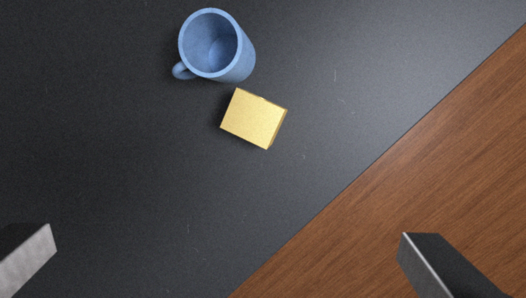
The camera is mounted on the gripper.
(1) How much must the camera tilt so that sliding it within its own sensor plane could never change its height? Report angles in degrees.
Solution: 12°
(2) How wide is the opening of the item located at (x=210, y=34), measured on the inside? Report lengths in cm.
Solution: 6 cm
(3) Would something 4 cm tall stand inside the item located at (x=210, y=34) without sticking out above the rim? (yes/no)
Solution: Yes
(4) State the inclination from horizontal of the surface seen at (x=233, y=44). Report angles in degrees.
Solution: 0°
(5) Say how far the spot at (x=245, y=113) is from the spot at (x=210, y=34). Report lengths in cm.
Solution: 11 cm
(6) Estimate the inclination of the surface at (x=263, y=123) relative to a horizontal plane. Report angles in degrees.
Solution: 0°
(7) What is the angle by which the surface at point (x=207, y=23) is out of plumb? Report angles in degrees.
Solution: 0°
